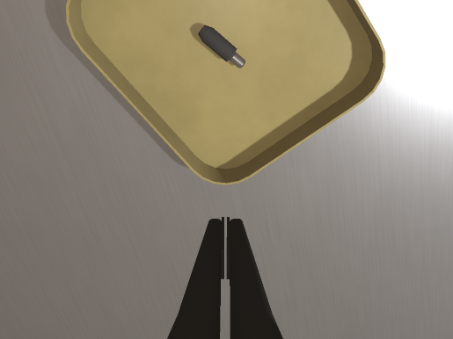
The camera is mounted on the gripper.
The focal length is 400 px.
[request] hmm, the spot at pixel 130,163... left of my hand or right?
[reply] The spot at pixel 130,163 lies to the gripper's left.
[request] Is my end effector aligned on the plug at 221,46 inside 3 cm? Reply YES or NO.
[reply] YES
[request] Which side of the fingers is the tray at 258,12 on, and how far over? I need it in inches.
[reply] The left/right displacement of the tray at 258,12 relative to the tool tip is 1.1 in right.
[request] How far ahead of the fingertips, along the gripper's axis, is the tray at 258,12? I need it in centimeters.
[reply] Ignoring sideways offset, the tray at 258,12 is ahead of the fingertips along the gripper's axis by 26.1 cm.
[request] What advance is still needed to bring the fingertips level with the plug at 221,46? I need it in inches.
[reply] The fingertips would draw level with the plug at 221,46 after a forward move of 9.6 in.
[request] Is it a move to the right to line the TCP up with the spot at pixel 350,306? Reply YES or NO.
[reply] YES
